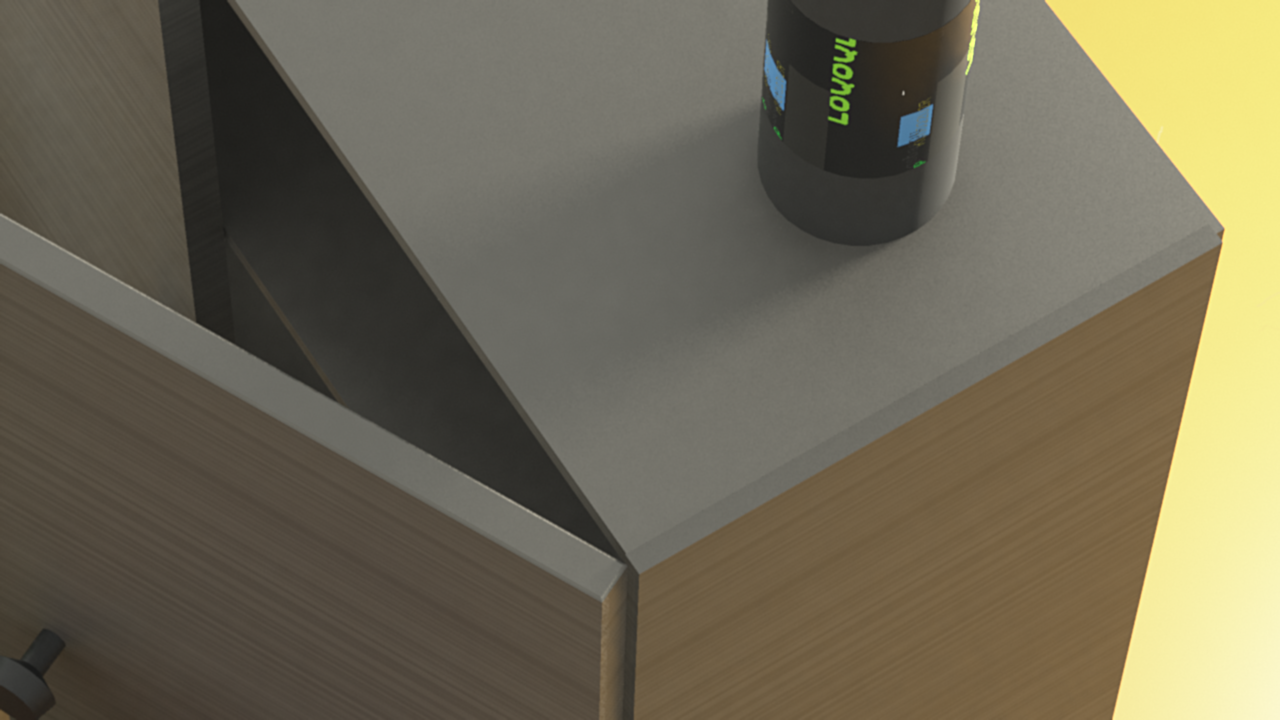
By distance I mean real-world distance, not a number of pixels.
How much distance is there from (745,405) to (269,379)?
0.140 metres

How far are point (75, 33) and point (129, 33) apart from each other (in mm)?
75

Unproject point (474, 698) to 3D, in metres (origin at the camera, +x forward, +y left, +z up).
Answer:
(1.631, 0.051, -0.104)

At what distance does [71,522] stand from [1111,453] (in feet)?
1.099

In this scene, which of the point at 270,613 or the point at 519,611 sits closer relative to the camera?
the point at 519,611

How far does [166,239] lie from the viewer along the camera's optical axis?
5.874 ft

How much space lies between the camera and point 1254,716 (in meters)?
2.092

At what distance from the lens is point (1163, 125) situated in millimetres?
2220

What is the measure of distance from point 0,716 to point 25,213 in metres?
0.218

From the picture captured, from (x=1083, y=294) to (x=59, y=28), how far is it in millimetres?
399

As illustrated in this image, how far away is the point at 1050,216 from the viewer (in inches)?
62.14

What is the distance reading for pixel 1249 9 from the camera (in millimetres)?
2248

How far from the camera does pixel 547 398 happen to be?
1547mm

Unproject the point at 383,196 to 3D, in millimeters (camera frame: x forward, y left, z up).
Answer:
(1578, 77, 49)

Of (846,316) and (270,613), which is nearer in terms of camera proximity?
(846,316)

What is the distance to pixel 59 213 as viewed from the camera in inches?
76.02

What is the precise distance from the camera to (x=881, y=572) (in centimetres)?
163.0

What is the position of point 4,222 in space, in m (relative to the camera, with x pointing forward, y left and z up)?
(1.571, 0.189, 0.041)

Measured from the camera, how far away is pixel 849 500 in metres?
1.567

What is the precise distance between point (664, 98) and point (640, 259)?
0.056m
